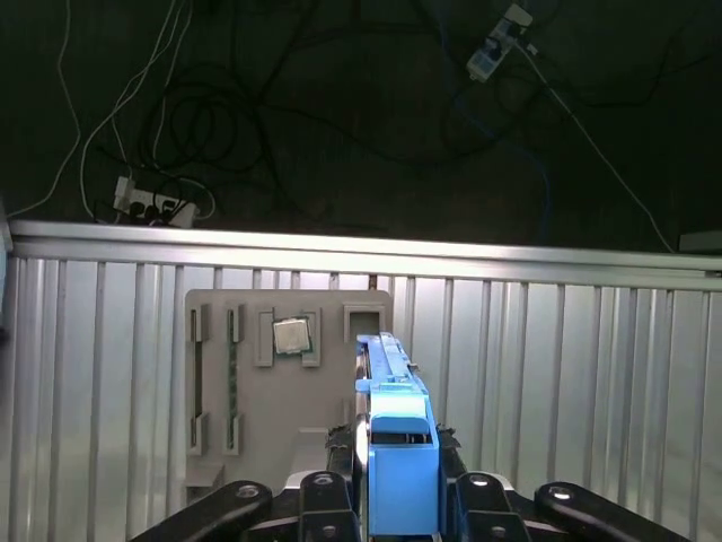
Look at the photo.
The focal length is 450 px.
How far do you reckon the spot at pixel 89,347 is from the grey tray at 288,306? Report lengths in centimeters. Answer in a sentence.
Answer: A straight line from the spot at pixel 89,347 to the grey tray at 288,306 would be 20.8 cm long.
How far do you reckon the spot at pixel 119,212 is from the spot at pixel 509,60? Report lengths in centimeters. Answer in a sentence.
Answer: A straight line from the spot at pixel 119,212 to the spot at pixel 509,60 would be 118.1 cm long.
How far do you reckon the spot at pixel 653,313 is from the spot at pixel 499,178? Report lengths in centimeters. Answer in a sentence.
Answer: A straight line from the spot at pixel 653,313 to the spot at pixel 499,178 would be 86.2 cm long.
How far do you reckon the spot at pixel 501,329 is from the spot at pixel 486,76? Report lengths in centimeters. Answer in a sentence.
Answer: A straight line from the spot at pixel 501,329 to the spot at pixel 486,76 would be 101.3 cm long.
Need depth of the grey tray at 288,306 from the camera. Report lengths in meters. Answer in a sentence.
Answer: The camera sees the grey tray at 288,306 at a depth of 0.443 m.
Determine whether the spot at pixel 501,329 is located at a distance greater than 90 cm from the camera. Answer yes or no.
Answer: no
